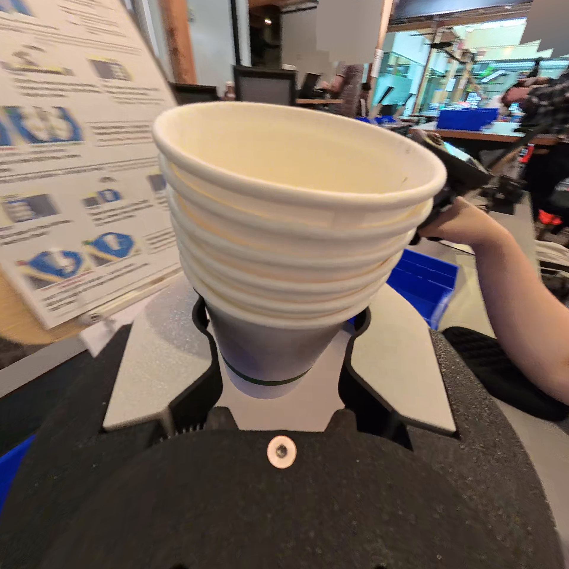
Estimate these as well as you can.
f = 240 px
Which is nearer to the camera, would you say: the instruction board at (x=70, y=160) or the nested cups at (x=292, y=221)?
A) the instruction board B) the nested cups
B
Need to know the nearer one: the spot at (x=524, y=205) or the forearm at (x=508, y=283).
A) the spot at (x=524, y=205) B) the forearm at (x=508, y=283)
B
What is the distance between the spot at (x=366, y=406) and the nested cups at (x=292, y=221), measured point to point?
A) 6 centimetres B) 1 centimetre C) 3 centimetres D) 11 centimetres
A
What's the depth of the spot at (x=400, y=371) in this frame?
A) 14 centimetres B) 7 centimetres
B
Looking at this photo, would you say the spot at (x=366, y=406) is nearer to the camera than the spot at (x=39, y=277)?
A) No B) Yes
B
